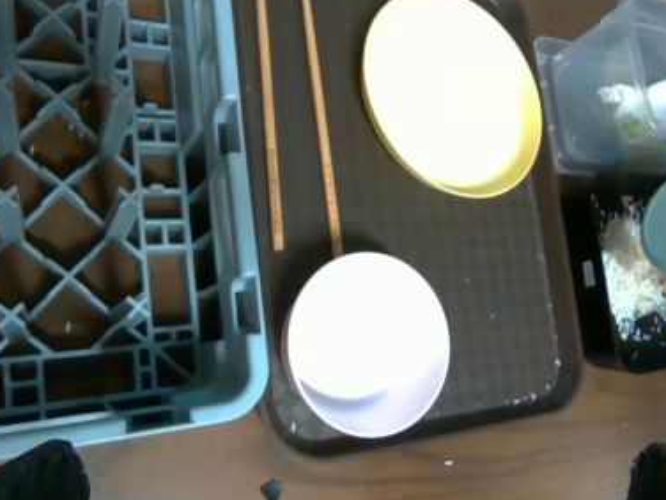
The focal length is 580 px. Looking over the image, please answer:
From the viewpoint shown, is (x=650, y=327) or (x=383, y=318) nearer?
(x=383, y=318)

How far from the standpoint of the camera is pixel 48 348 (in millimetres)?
322

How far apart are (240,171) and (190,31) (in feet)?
0.36

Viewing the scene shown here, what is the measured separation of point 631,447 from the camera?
0.53 meters

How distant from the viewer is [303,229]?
0.42m

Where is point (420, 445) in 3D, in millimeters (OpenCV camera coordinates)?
(67, 149, 431)

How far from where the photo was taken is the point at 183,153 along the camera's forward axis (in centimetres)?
37.4

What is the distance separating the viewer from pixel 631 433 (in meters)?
0.53

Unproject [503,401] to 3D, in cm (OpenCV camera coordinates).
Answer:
(14.2, 12.6, 47.0)

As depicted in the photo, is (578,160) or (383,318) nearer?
(383,318)

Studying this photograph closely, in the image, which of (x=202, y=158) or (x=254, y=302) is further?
(x=202, y=158)

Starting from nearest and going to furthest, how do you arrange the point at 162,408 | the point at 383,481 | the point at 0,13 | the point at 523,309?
the point at 162,408, the point at 0,13, the point at 383,481, the point at 523,309

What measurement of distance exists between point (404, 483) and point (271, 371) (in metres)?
0.14

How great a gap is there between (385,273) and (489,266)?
0.445 ft

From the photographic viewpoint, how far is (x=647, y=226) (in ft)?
1.54

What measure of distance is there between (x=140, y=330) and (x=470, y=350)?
10.16 inches

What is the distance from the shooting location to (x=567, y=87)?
0.56m

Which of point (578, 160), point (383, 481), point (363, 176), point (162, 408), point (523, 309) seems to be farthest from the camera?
point (578, 160)

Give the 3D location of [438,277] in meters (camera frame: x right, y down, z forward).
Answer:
(0.086, 0.023, 0.465)

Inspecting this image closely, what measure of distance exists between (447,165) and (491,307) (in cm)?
12.6

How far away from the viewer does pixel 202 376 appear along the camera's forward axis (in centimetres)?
34.5

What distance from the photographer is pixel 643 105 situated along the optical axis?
477 mm

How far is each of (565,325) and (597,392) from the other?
7.5 centimetres
